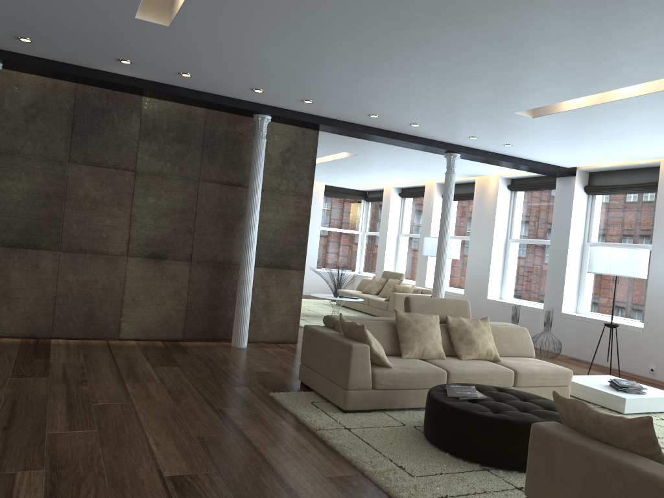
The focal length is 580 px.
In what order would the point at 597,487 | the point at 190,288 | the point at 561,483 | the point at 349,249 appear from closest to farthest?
the point at 597,487, the point at 561,483, the point at 190,288, the point at 349,249

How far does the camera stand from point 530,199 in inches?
419

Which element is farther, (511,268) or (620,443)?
(511,268)

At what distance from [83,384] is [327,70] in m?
3.51

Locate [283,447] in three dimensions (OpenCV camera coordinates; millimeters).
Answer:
(-327, 1321, 3836)

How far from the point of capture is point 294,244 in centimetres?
770

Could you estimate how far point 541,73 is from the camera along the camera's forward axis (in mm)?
4859

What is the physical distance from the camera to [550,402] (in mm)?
4350

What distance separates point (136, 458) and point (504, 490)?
2.20 metres

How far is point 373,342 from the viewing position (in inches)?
191

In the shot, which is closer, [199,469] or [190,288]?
[199,469]

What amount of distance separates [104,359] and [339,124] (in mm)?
3970

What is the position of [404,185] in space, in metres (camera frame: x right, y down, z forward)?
(1.76, -1.53, 13.88)

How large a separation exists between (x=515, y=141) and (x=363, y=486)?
18.3 feet

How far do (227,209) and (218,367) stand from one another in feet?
7.26

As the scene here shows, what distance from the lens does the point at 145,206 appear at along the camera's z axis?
686 centimetres

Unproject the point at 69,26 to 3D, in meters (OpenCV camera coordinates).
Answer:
(-2.22, -1.89, 4.87)

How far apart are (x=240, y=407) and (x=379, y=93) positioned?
11.2ft

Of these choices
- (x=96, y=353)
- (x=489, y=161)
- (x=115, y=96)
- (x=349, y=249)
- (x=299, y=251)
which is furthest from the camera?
(x=349, y=249)

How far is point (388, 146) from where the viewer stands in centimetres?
891

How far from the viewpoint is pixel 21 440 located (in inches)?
137

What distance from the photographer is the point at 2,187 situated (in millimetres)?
6209
